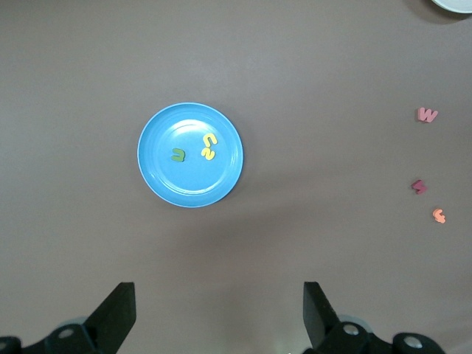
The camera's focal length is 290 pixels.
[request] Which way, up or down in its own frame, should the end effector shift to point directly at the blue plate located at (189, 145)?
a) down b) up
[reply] b)
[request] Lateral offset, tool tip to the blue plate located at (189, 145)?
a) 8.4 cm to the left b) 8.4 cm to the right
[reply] a)
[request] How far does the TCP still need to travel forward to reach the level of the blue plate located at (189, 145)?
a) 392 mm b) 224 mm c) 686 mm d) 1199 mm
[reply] a)
